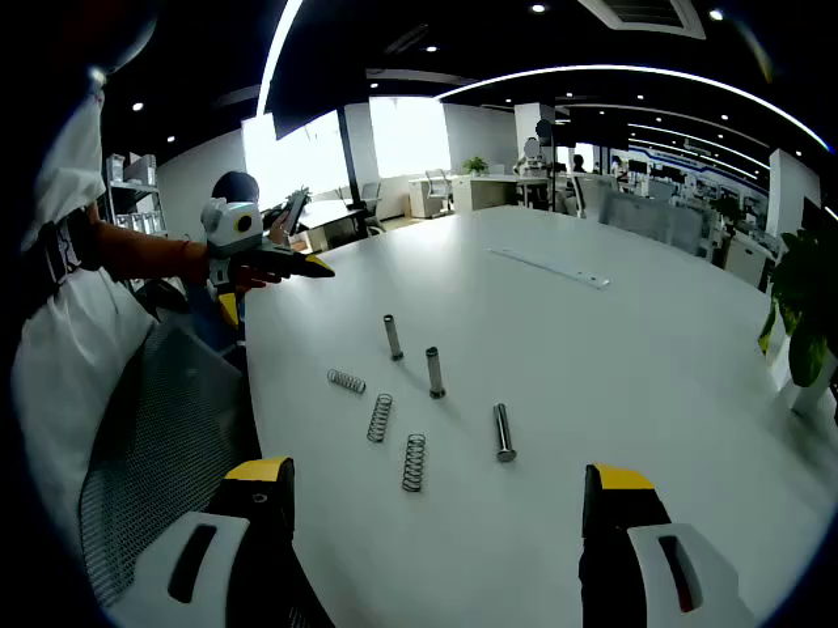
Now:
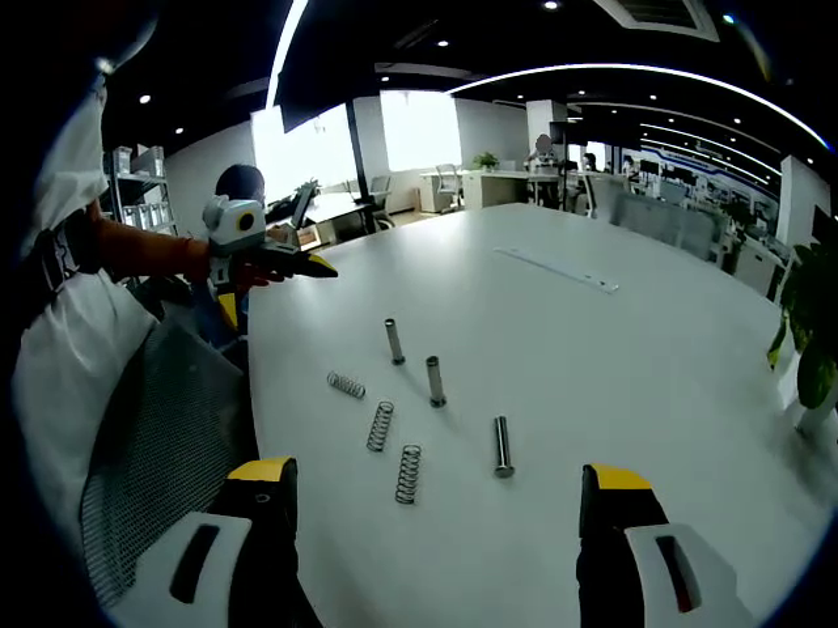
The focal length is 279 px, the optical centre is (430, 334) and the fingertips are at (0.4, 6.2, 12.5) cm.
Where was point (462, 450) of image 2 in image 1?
[463, 439]
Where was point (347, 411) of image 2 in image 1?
[347, 406]
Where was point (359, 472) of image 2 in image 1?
[359, 466]
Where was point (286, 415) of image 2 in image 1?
[286, 412]
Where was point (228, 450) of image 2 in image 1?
[227, 450]
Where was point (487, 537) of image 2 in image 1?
[493, 521]
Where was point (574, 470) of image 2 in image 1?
[576, 462]
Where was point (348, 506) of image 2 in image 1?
[352, 498]
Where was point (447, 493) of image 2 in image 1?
[450, 481]
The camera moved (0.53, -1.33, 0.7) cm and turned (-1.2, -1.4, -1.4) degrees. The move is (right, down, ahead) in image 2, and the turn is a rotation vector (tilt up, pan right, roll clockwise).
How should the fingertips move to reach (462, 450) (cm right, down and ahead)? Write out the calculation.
In image 1: (463, 439)
Lens distortion: too large to triangulate
Estimated depth ≈ 22.9 cm
Right of the camera ≈ 2.8 cm
Down from the camera ≈ 10.2 cm
Offset = (right, down, depth) − fingertips = (2.8, 10.2, 22.9) − (0.4, 6.2, 12.5) = (2.4, 4.0, 10.4) cm
Between the fingers? no
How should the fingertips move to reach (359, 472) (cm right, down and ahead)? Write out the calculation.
In image 1: (359, 466)
Lens distortion: too large to triangulate
Estimated depth ≈ 21.7 cm
Right of the camera ≈ -6.2 cm
Down from the camera ≈ 12.1 cm
Offset = (right, down, depth) − fingertips = (-6.2, 12.1, 21.7) − (0.4, 6.2, 12.5) = (-6.6, 5.9, 9.2) cm
Between the fingers? no
